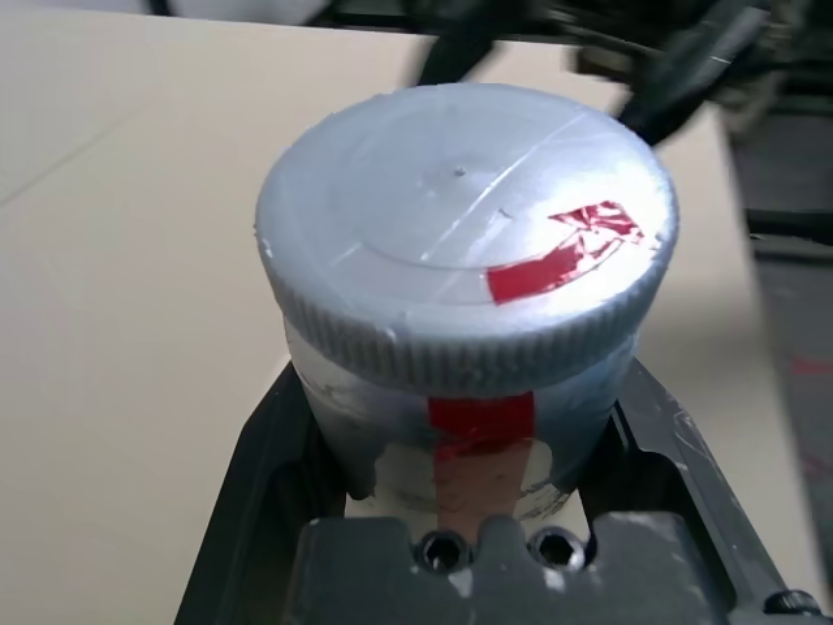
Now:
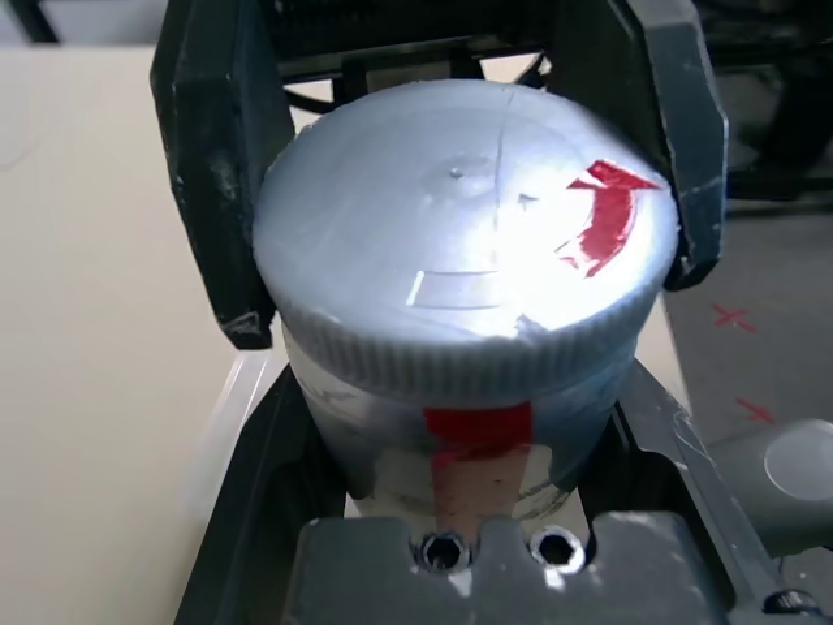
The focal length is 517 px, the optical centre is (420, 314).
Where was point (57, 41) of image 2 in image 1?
[172, 14]
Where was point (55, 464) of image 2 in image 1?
[148, 396]
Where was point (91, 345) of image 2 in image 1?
[190, 289]
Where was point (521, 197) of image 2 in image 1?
moved
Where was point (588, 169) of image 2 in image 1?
moved
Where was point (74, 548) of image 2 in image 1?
[160, 480]
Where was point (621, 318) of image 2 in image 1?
on the gripper
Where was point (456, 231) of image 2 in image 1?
moved
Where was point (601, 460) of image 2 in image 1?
on the gripper
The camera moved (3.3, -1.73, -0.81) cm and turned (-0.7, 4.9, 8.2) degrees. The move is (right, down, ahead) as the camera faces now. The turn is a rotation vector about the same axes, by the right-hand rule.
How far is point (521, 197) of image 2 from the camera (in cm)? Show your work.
Match in image 1: it moved, so can't triangulate
Estimated depth ≈ 6.8 cm
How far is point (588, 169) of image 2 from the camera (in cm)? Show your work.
Match in image 1: it moved, so can't triangulate
Estimated depth ≈ 7.0 cm
